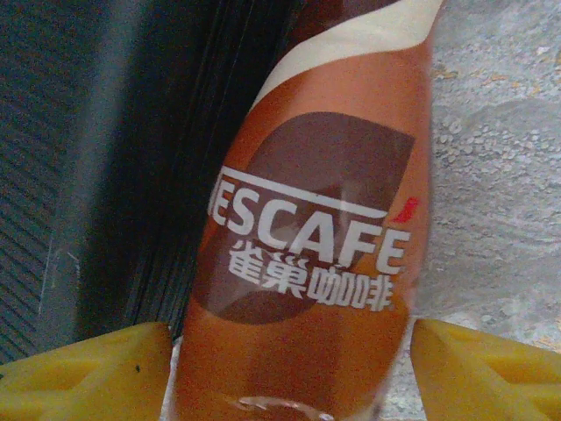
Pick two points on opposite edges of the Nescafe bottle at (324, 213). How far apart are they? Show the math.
Real size ≈ 5.1 cm
Opposite edges: (213, 192), (426, 234)
Size in the image = sqrt((426 - 213)^2 + (234 - 192)^2) = 217 px
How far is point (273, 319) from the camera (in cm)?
7.1
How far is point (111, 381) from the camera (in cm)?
6.4
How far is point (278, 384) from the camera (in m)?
0.07
